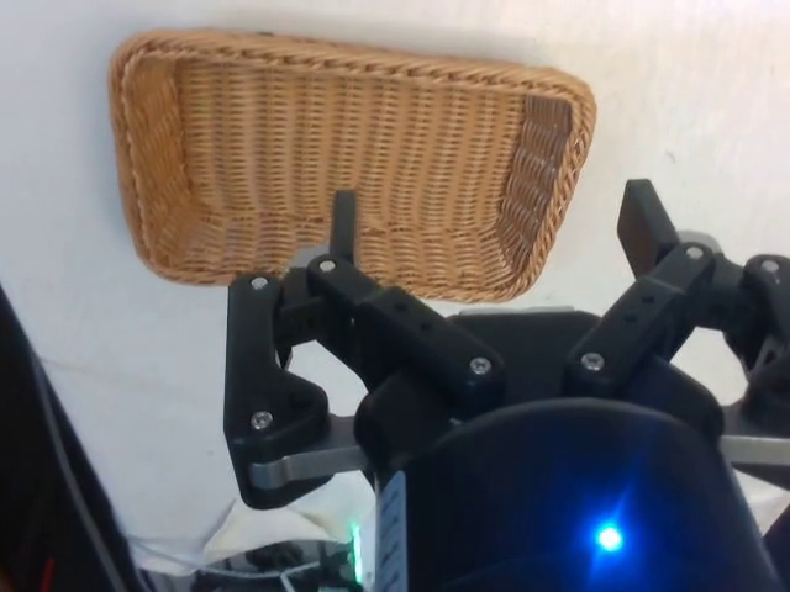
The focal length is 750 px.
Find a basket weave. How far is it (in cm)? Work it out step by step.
Position in the image: (242, 128)
Opposite edges: (117, 151), (575, 182)
Size in pixels = √((575 - 117)² + (182 - 151)²) = 459 px
Real size ≈ 29.7 cm
Depth = focal length · real size / size in pixels = 750 · 29.7 / 459 = 48.5 cm
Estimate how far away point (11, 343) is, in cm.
66.4
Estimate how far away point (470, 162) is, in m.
0.554
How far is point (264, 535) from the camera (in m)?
0.887
